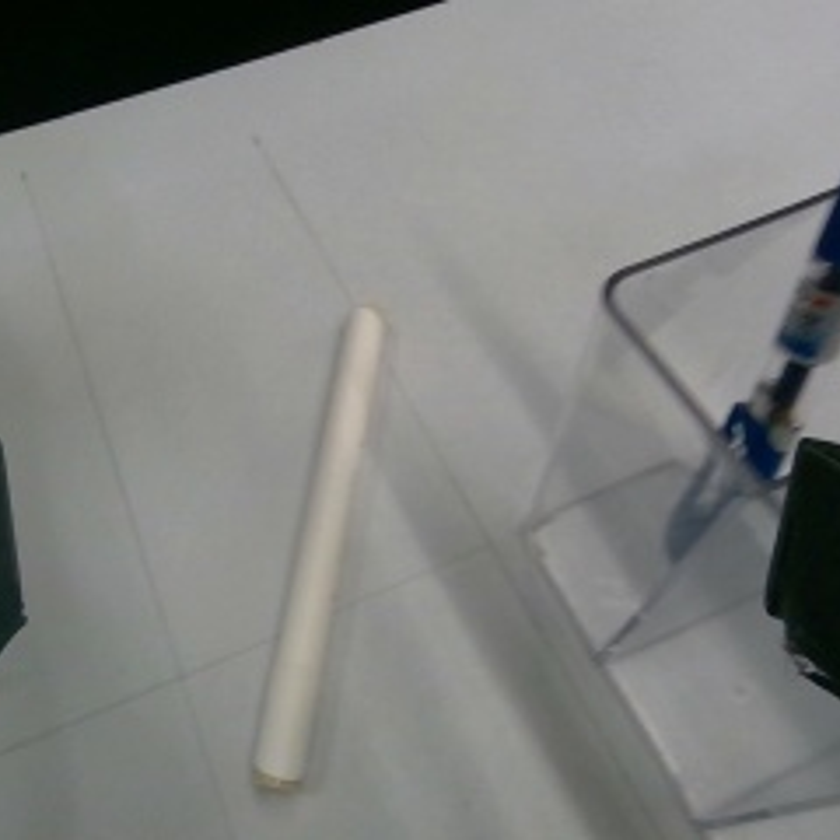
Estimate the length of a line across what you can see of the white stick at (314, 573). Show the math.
True size ≈ 14.3 cm
Opposite edges: (274, 789), (364, 308)
Size in the image = √((364 - 274)² + (789 - 308)²) = 489 px
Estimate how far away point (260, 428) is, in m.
0.241
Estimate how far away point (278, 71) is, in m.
0.341
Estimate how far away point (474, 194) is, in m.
0.290
